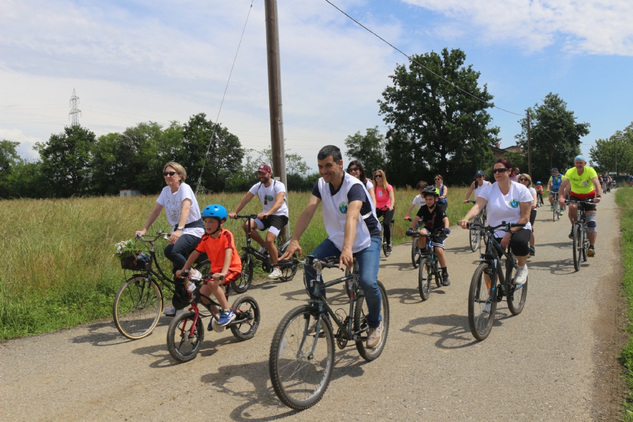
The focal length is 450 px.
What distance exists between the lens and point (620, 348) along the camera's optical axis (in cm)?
430

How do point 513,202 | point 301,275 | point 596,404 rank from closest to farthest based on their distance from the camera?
point 596,404 → point 513,202 → point 301,275

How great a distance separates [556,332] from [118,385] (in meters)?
4.43

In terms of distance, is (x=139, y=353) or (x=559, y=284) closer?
(x=139, y=353)

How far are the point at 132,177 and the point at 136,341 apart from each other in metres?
73.2

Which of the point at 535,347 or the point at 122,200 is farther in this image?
the point at 122,200

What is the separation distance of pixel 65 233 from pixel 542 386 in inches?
319

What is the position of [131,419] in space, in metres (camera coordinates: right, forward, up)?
(-1.31, 3.18, -1.48)

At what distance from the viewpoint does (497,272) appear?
498 centimetres

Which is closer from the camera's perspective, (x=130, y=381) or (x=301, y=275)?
(x=130, y=381)

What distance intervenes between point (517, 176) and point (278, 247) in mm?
5935

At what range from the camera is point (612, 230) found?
1348 cm

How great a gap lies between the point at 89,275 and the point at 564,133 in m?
64.0

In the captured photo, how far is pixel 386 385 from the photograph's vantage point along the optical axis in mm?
3652

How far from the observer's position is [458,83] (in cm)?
4747

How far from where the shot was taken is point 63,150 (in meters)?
67.9

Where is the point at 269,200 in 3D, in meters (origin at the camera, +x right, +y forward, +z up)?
(-0.83, 7.95, 0.18)

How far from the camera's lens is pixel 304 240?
34.7 ft

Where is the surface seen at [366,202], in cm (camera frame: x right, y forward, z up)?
(44, 398, 8)

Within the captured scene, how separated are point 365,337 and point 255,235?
4.15 metres

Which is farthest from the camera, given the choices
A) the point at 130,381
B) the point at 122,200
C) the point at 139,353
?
the point at 122,200

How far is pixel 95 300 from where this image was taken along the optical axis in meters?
6.16

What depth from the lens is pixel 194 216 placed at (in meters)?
5.75
